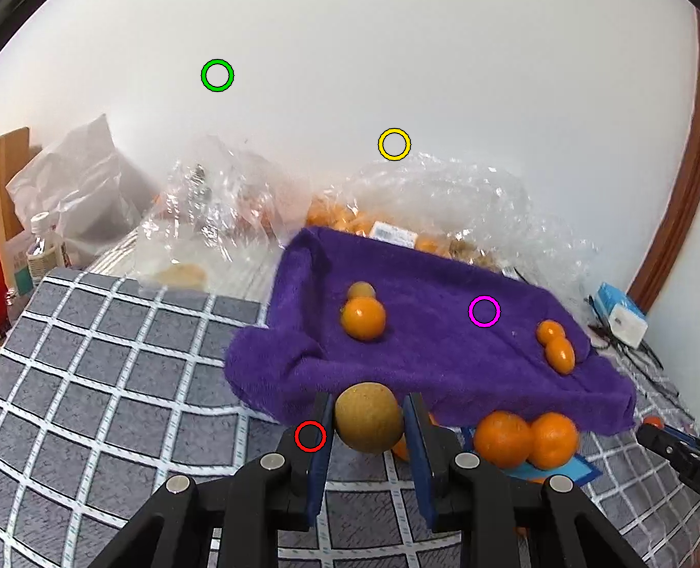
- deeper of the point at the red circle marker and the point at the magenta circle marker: The point at the magenta circle marker
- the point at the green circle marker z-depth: 38.6cm
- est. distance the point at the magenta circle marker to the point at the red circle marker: 30.3cm
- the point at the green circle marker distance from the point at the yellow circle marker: 30.6cm
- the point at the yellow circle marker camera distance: 44.6cm
